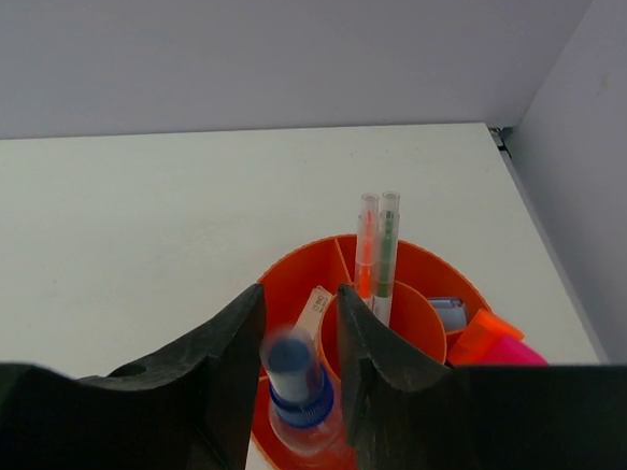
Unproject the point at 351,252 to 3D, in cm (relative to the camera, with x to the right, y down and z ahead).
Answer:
(2.3, 1.1, 26.1)

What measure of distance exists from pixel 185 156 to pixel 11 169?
6.24 inches

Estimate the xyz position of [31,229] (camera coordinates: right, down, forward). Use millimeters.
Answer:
(-239, -5, 356)

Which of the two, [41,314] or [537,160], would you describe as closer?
[41,314]

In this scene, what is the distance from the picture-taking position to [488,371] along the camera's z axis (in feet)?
0.110

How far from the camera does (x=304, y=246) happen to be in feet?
0.828

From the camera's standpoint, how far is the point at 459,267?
36.3 cm

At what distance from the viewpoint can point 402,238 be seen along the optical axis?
37.7 cm

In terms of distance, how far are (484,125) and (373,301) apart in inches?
13.34

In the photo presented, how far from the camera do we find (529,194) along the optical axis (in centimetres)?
45.9

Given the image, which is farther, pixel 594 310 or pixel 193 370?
pixel 594 310

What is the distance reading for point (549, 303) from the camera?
348 mm

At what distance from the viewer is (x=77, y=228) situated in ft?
1.178

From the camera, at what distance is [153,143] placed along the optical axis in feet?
1.377

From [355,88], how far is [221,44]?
13.2cm

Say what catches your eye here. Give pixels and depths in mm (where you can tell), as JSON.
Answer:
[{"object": "blue-capped clear tube", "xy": [298, 386]}, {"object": "whitish block", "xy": [314, 309]}, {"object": "thin orange pen", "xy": [367, 250], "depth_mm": 199}]

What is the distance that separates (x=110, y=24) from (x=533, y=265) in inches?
15.99

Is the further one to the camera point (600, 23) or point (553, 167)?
point (553, 167)
